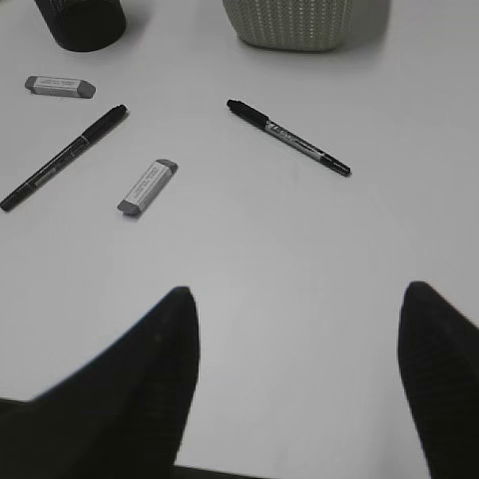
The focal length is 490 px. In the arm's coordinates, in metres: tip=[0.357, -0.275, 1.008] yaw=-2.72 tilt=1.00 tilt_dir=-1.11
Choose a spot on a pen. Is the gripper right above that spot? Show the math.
Pen: at (242, 110)
Going straight down, the gripper lands at: (315, 455)
Error right in the picture: about -0.060 m
Error up in the picture: about 0.292 m
Picture right, in the arm's axes = (cos(yaw), sin(yaw)) = (cos(-2.72), sin(-2.72)) = (-0.912, -0.409)
Picture up, in the arm's axes = (-sin(yaw), cos(yaw)) = (0.409, -0.912)
Move = error right * picture right + error up * picture up = -0.060 * (-0.912, -0.409) + 0.292 * (0.409, -0.912) = (0.174, -0.242) m
New position = tip + move = (0.357, -0.275) + (0.174, -0.242) = (0.531, -0.517) m
Distance to move = sqrt(0.174^2 + (-0.242)^2) = 0.298 m
Lined up (within 0.02 m)? 0.298 >= 0.02, so no
